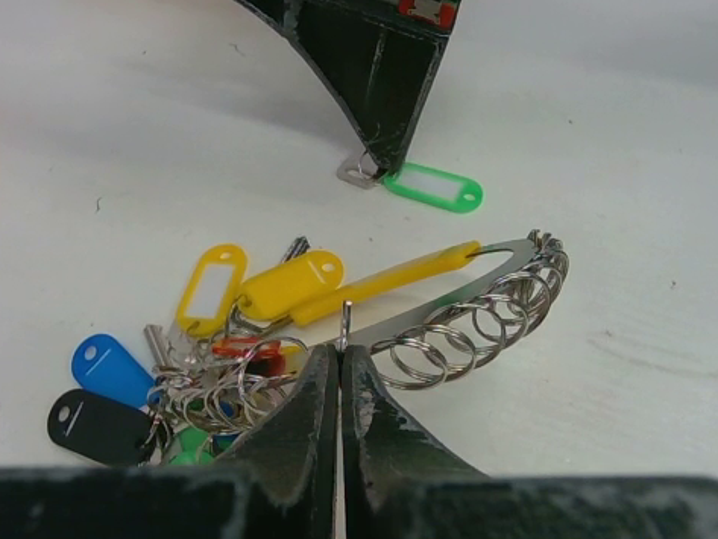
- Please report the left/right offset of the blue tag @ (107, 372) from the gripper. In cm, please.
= 9.2 left
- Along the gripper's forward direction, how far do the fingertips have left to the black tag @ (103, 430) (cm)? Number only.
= 1.6
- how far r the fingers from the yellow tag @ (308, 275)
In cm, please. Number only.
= 10.7
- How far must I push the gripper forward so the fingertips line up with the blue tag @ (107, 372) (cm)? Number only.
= 3.9
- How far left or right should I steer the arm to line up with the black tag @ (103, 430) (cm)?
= 8.7 left
